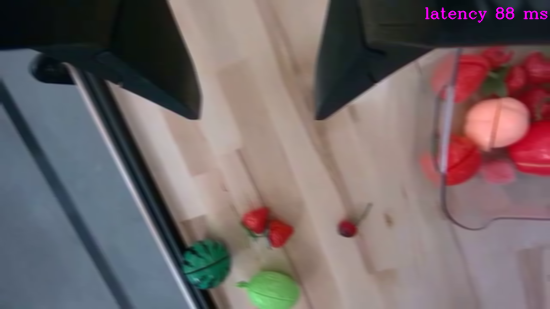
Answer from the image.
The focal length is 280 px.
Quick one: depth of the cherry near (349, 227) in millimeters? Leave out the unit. 345
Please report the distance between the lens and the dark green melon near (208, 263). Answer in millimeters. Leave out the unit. 344
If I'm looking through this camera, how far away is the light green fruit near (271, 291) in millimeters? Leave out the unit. 353
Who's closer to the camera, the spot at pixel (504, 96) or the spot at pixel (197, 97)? spot at pixel (197, 97)
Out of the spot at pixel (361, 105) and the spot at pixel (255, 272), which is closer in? spot at pixel (361, 105)
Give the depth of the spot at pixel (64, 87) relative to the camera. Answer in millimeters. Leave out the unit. 1359
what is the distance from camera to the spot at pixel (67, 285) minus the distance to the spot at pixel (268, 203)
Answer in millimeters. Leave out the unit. 1304
